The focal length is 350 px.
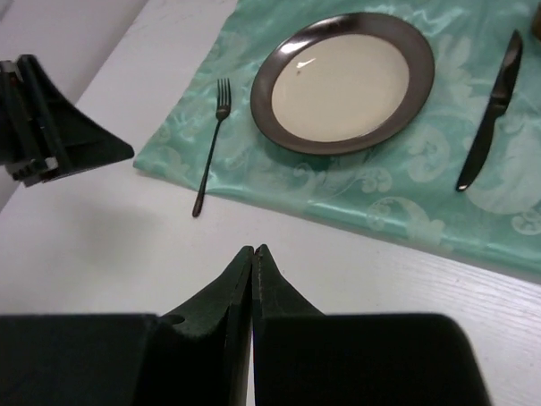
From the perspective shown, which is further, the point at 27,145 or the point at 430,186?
the point at 430,186

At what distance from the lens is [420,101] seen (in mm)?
380

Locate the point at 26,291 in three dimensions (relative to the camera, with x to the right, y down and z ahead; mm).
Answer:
(-352, 127, 499)

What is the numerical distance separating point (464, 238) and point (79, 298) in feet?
1.52

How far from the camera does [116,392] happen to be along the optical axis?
2.9cm

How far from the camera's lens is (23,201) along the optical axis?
58.9 cm

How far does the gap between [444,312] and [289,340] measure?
1.096 feet

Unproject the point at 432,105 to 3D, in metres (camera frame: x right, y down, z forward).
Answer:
(0.185, -0.112, 0.404)

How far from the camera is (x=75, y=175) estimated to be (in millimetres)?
571

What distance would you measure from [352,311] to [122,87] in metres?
0.55

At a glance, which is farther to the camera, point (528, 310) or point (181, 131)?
point (181, 131)

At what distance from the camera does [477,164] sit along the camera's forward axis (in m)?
0.36

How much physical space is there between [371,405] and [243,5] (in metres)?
0.68

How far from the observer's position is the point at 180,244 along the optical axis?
0.44 m

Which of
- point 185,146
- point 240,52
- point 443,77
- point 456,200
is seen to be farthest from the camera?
point 240,52

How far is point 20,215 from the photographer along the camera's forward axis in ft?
1.89

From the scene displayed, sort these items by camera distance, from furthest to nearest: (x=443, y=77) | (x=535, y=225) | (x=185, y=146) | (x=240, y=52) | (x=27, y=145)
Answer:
(x=240, y=52) > (x=185, y=146) > (x=443, y=77) > (x=535, y=225) > (x=27, y=145)

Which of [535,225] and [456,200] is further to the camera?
[456,200]

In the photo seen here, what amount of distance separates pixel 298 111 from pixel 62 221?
393 millimetres

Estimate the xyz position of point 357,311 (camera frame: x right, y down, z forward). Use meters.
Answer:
(0.084, 0.105, 0.341)

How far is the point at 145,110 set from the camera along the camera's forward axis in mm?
581

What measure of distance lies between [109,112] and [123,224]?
0.780 feet

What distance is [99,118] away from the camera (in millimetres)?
617
